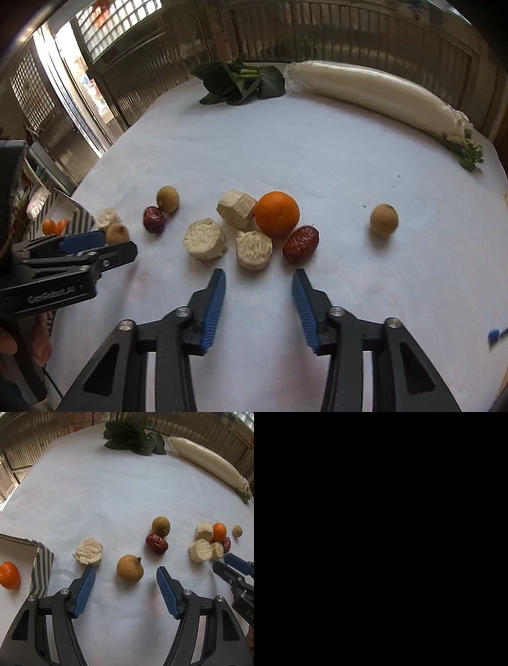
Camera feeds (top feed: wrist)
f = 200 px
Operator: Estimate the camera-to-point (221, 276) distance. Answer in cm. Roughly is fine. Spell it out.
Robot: Eleven centimetres.
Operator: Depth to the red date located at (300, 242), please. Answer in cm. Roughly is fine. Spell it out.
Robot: Thirteen centimetres.
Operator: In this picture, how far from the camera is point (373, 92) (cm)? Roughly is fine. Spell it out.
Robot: Nineteen centimetres.
